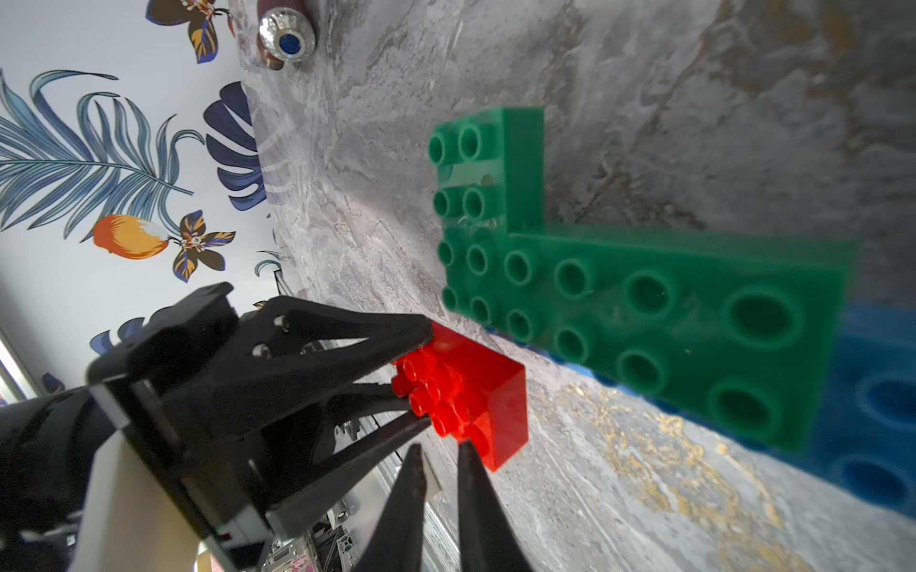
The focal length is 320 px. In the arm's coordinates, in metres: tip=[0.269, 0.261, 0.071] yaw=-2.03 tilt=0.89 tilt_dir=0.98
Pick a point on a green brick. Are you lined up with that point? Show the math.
Green brick: pixel (650, 279)
Going straight down, the gripper lands at: (491, 430)
Gap right in the image ≈ 0.034 m
Gap up in the image ≈ 0.059 m
Image right, in the arm's axes = (cos(yaw), sin(yaw)) = (cos(-2.03), sin(-2.03)) = (-0.443, -0.896)
Image up, in the arm's axes = (-sin(yaw), cos(yaw)) = (0.896, -0.443)
Move = gap right · image right + gap up · image up = 0.034 · (-0.443, -0.896) + 0.059 · (0.896, -0.443) = (0.038, -0.057) m
New position = tip + move = (0.269, 0.261) + (0.038, -0.057) = (0.307, 0.204) m
Length of the move = √(0.038² + (-0.057)²) = 0.069 m
Lined up (within 0.02 m)? 0.069 ≥ 0.02, so no
